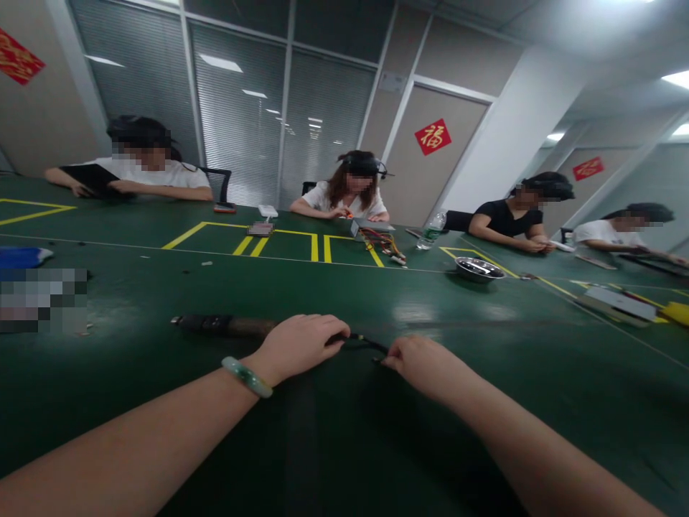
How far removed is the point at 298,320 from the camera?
32.7cm

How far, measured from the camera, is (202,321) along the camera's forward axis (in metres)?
0.343

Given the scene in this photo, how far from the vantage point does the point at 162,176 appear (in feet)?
3.608

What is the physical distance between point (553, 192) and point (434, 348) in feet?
4.864

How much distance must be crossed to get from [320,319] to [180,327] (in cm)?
21.5

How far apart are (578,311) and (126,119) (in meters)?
1.942

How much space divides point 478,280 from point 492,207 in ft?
3.003

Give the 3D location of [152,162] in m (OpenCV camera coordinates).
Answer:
(-0.920, -0.611, 1.058)

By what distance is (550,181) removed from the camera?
1.156m

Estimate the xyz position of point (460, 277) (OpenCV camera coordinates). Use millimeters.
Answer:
(384, 83, 736)

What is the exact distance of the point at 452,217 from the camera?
243.2 cm

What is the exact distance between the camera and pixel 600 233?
1.802 meters

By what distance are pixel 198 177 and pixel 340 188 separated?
0.731m

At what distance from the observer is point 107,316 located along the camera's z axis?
14.04 inches

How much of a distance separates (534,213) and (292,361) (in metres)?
1.757

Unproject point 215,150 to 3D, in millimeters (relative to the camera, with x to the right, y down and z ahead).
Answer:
(-1586, -1764, 2705)

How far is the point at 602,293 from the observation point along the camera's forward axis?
2.408 feet

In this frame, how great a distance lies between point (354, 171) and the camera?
1.045 m
